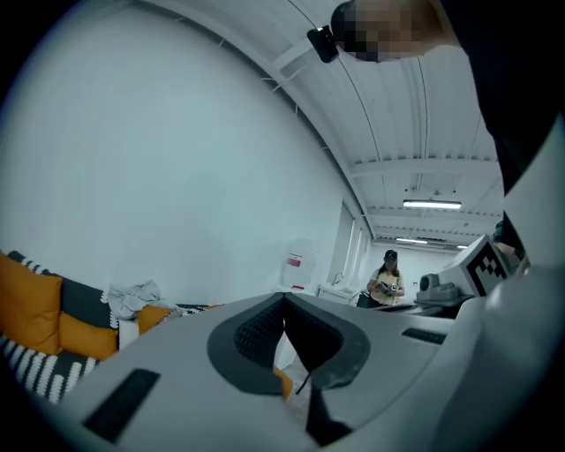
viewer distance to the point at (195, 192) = 70.3 centimetres
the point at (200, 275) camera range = 74.6 centimetres
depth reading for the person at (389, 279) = 137.4 centimetres
